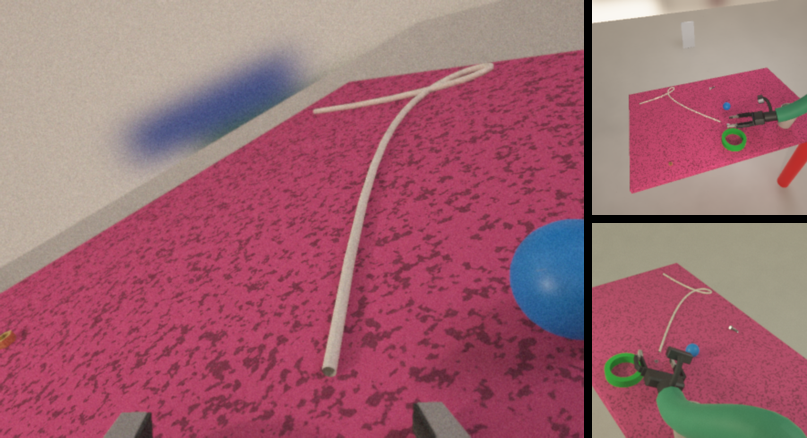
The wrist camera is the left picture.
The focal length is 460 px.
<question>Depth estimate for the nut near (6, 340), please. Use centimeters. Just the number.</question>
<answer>36.0</answer>
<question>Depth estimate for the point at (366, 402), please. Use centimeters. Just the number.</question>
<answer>17.1</answer>
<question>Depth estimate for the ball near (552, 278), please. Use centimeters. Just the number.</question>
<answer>14.1</answer>
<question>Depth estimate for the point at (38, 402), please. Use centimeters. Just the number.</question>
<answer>27.0</answer>
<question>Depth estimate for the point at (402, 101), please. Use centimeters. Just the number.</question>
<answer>47.4</answer>
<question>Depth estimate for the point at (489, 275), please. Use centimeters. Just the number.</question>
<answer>20.1</answer>
